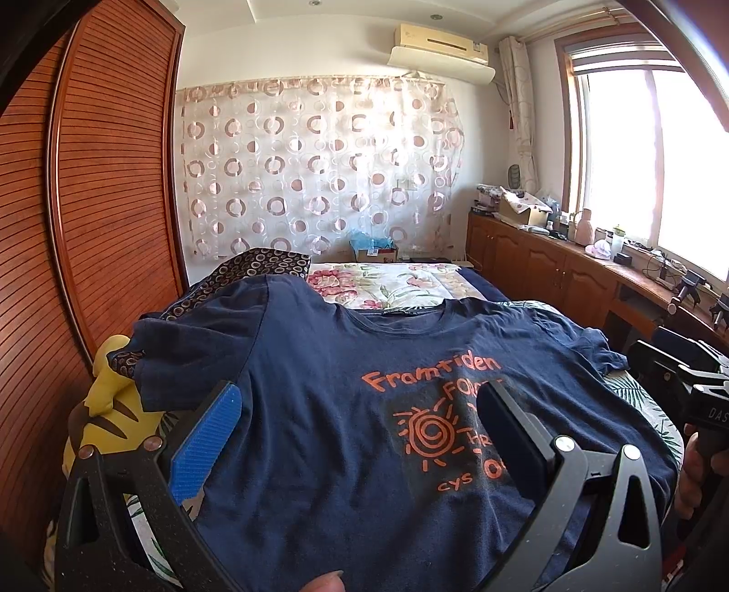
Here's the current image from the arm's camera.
depth from camera for the spot at pixel (272, 110) -> 1.607 m
Please give distance of the spot at pixel (227, 324) from the navy T-shirt at (328, 410). -> 0.142 m
Assess if the spot at pixel (567, 156) is at a larger distance from the camera than the spot at pixel (171, 399). (yes/no) -> yes
